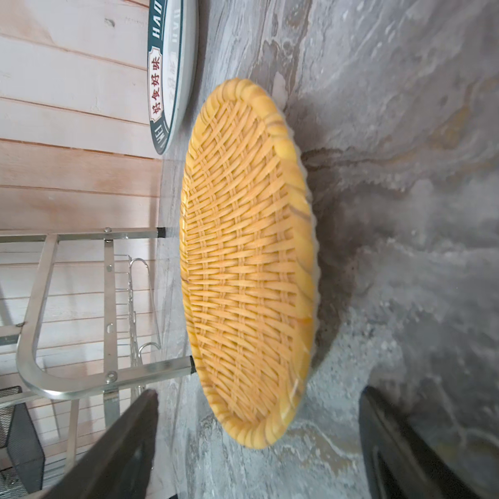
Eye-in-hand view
Looking at the image, how far left or right of the fingertips is the yellow woven plate at column 248, row 238?
=> Around 0.8 centimeters left.
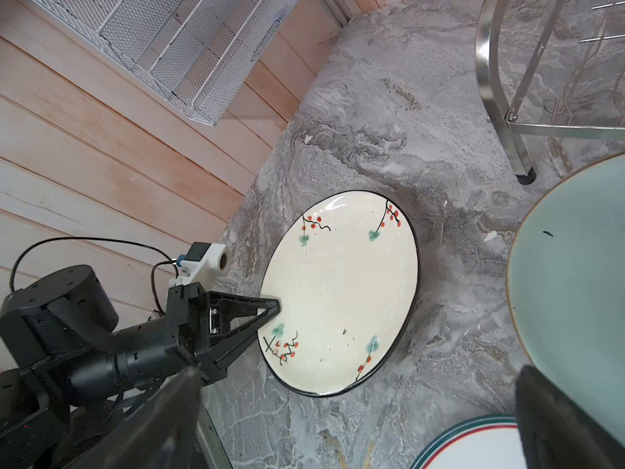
Looking at the image, how far left or right of the fingertips is the green-rimmed plate at column 470, row 462?
=> Around 7.9 centimeters right.
